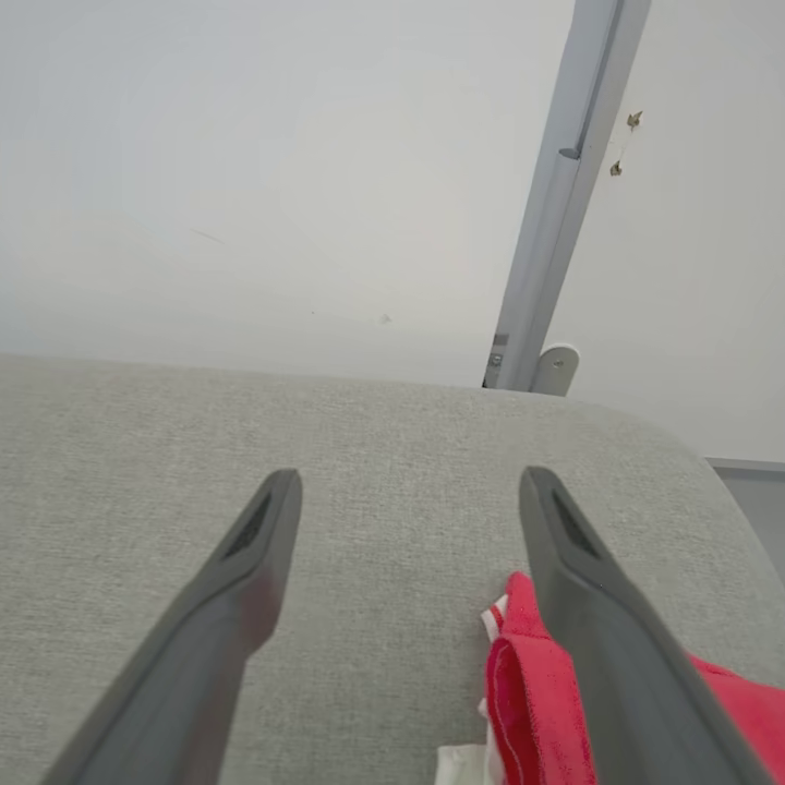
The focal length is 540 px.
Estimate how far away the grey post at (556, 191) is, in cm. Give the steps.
True span ≈ 5.0 cm
Endpoints: (531, 185), (590, 199)
Span in pixels = √((590 - 531)² + (199 - 185)²) = 61 px
Distance from the camera = focal length × true span / span in pixels = 540 × 5.0 / 61 = 44.3 cm
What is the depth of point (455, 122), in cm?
38.5
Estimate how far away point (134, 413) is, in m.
0.330
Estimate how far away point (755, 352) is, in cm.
57.3
